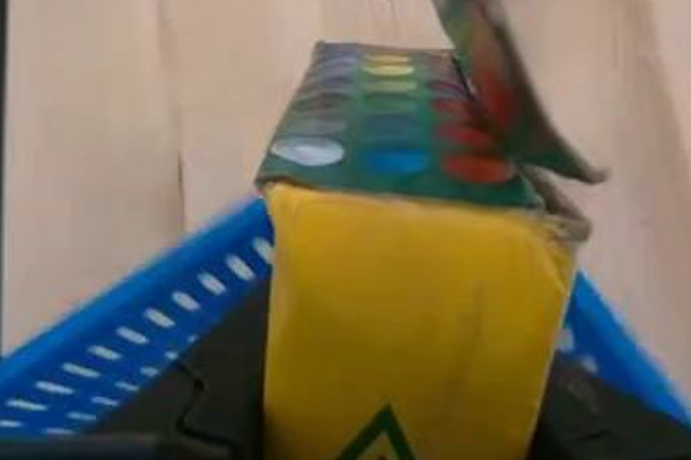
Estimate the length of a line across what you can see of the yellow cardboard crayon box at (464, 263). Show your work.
Physical span ≈ 2.7 cm
Edge pixels: (277, 263), (573, 263)
Apparent span = 573 - 277 = 296 px
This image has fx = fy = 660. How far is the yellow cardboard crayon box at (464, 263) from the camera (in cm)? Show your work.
Depth = focal length × physical span / apparent span = 660 × 2.7 / 296 = 6.0 cm
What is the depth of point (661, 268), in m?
0.179
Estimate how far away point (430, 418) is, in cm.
6.5
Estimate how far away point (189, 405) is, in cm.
6.4
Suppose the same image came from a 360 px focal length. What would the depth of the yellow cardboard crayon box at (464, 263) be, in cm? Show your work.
Depth = focal length × physical span / apparent span = 360 × 2.7 / 296 = 3.3 cm
